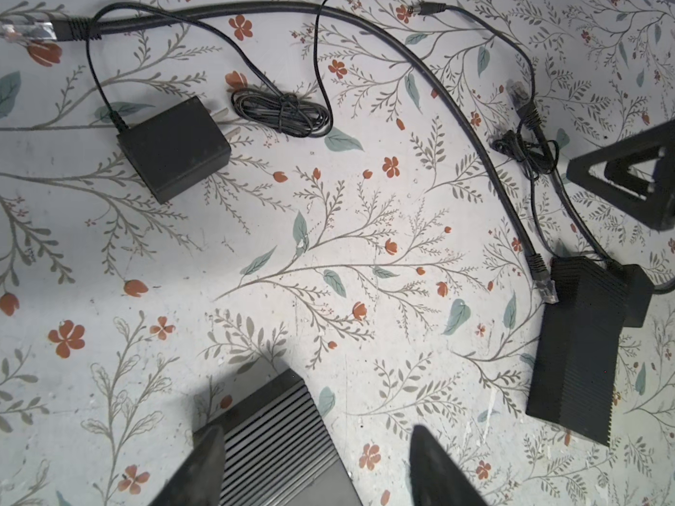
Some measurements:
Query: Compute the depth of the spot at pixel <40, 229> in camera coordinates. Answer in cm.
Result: 16.2 centimetres
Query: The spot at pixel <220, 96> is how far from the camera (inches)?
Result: 8.4 inches
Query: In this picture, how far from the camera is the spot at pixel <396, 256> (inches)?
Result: 10.0 inches
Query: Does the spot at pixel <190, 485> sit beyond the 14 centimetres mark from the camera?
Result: No
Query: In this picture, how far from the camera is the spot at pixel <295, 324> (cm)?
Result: 21.4 centimetres
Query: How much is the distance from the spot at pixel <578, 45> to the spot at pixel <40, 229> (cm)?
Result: 53.1 centimetres
